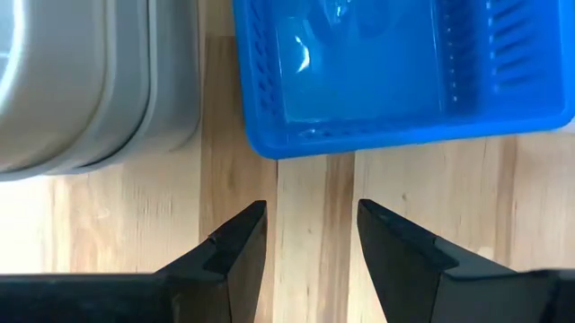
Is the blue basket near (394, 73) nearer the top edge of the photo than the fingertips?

Yes.

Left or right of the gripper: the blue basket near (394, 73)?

right

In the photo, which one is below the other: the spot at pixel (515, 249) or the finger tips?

The spot at pixel (515, 249).

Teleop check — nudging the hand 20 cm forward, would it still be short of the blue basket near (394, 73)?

No.

